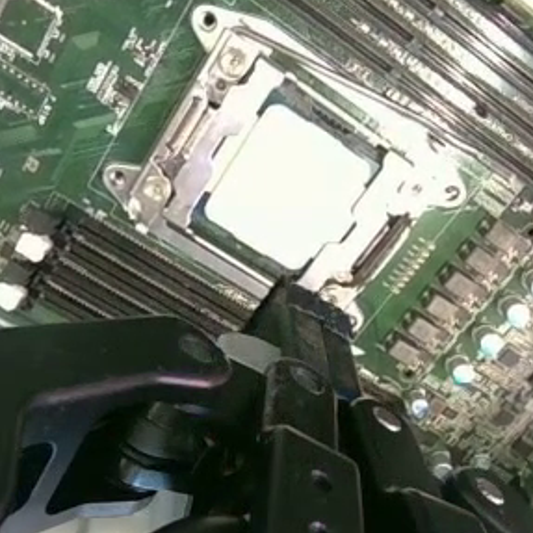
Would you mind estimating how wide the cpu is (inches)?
1.7 inches wide.
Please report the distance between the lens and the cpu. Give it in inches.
It's 9.2 inches away.
